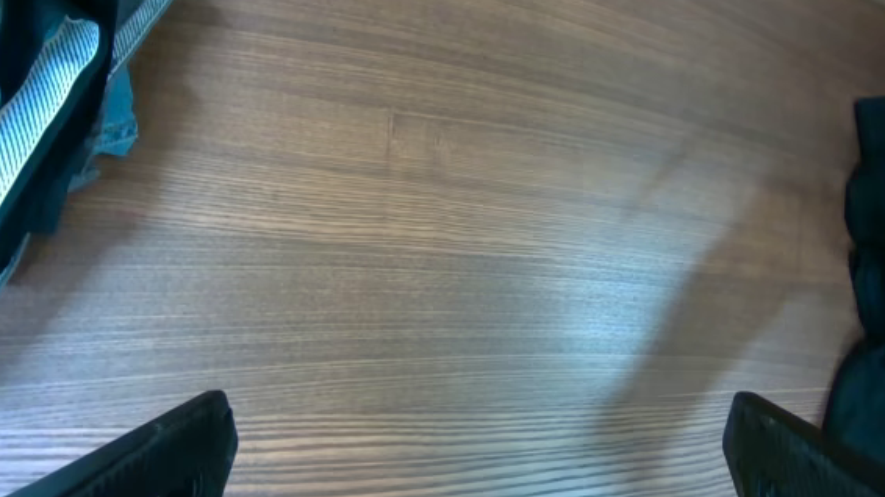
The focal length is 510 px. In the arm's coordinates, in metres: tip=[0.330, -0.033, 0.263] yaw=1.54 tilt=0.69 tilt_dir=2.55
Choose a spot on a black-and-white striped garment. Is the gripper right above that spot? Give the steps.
Black-and-white striped garment: pixel (39, 111)
Going straight down, the gripper lands at: (317, 326)
Offset right in the image ≈ -0.134 m
Offset up in the image ≈ 0.103 m
Image right, in the arm's axes = (cos(yaw), sin(yaw)) = (cos(1.54), sin(1.54)) = (0.031, 1.000)
Image up, in the arm's axes = (-sin(yaw), cos(yaw)) = (-1.000, 0.031)
Move = offset right * image right + offset up * image up = -0.134 * (0.031, 1.000) + 0.103 * (-1.000, 0.031) = (-0.107, -0.131) m
Target = tip + move = (0.330, -0.033) + (-0.107, -0.131) = (0.223, -0.164) m
Length of the move = sqrt((-0.107)^2 + (-0.131)^2) = 0.169 m
Lined up (within 0.02 m)? 0.169 >= 0.02, so no
